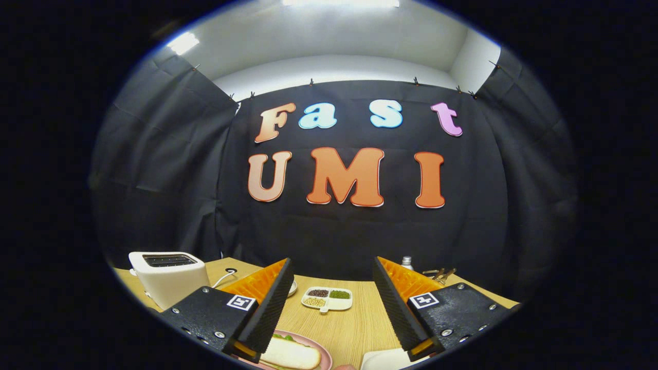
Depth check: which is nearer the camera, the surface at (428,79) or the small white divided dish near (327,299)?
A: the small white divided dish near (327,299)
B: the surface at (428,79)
A

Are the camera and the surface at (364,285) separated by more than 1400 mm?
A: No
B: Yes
A

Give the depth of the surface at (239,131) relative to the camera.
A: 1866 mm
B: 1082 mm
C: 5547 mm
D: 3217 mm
B

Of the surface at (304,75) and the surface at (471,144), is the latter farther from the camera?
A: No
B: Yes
A

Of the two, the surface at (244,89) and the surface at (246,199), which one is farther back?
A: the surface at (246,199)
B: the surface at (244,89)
B

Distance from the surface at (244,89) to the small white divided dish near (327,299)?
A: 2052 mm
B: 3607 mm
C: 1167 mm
A

